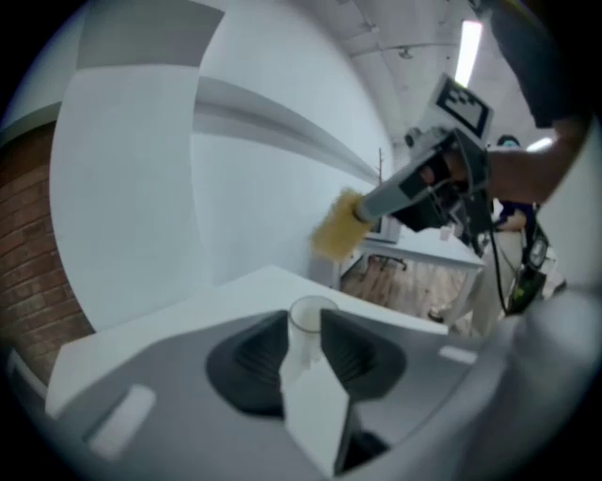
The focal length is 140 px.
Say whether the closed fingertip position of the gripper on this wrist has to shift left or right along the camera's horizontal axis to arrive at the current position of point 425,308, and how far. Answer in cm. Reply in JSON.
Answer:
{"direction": "right", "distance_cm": 124.2}

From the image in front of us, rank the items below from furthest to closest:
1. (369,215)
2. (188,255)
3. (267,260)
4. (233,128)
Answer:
1. (267,260)
2. (233,128)
3. (188,255)
4. (369,215)

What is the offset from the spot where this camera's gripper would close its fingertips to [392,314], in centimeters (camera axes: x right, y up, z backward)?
(20.2, -12.0, -16.3)

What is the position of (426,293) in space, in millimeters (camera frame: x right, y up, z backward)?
(1456, -631, -1278)

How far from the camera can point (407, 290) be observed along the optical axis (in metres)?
1.389

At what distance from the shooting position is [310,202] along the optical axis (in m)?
1.013

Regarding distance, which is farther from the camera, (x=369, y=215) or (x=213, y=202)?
(x=213, y=202)

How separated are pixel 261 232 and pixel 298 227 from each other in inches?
11.46

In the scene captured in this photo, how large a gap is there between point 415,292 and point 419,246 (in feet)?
3.471

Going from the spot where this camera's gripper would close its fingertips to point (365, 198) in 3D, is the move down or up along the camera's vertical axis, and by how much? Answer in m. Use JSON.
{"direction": "up", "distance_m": 0.097}

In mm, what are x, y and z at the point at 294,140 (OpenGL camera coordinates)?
(-44, 644, -808)

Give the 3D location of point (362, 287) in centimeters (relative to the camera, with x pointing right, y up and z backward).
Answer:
(73.3, -57.1, -158.2)

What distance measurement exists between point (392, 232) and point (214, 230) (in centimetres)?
93.3

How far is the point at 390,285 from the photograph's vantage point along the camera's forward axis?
61.00 inches

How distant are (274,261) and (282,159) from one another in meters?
0.615

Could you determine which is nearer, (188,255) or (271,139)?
(188,255)

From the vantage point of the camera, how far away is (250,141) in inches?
23.85

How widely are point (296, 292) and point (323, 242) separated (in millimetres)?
258

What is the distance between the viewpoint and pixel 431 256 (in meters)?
0.584

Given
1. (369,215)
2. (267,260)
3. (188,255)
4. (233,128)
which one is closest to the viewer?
(369,215)

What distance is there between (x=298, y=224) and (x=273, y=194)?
11.06 inches

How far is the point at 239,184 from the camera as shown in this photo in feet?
2.010

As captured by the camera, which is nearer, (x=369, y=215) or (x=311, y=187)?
(x=369, y=215)

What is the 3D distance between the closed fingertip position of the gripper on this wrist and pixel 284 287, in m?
0.316

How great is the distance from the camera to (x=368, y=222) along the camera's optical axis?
0.149 meters

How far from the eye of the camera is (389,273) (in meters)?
1.793

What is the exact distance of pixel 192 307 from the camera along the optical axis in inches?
11.95
